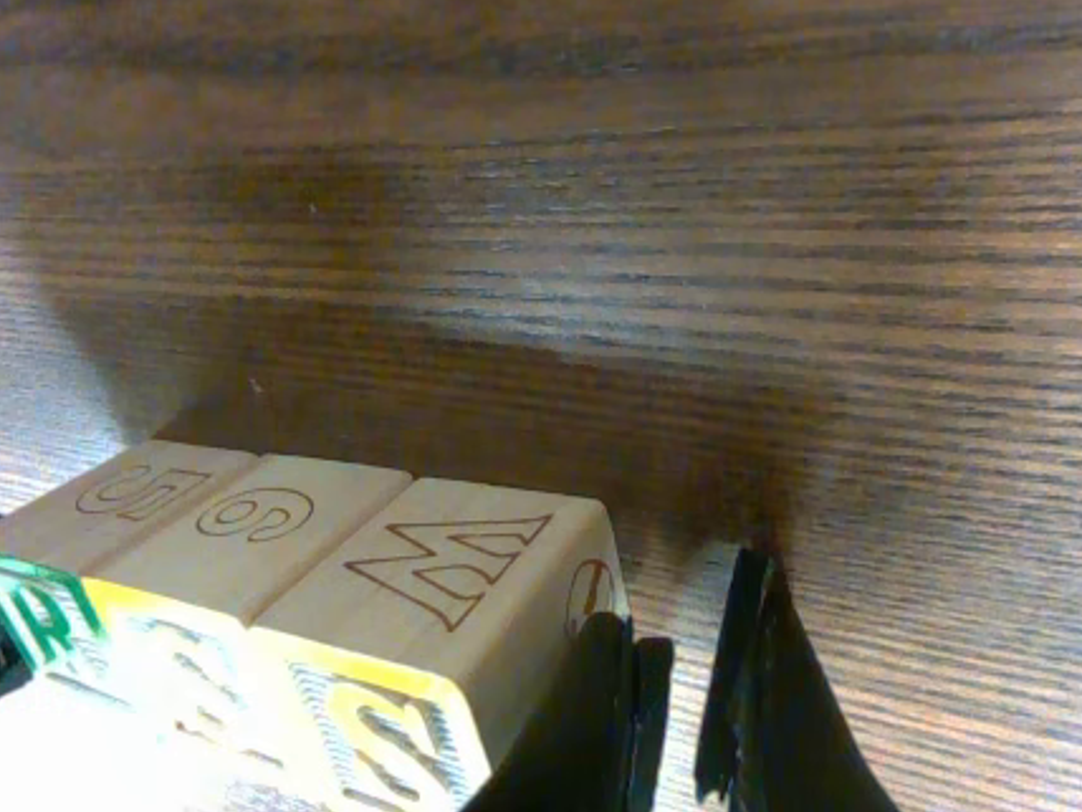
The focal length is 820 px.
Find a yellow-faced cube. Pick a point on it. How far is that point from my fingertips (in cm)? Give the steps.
Where the fingertips would meet: at (633, 658), depth ~ 9.5 cm
Yellow-faced cube: at (420, 633), depth ~ 8.3 cm
Forward = object depth - fingertip depth = 8.3 - 9.5 = -1.2 cm
Right of the fingertips ~ -2.1 cm
Down from the fingertips ~ -0.7 cm
Distance = sqrt(forward**2 + right**2 + down**2) = sqrt((-1.2)**2 + (-2.1)**2 + (-0.7)**2) = 2.5 cm
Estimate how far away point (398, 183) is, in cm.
9.3
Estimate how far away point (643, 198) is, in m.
0.081
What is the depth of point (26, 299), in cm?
13.8
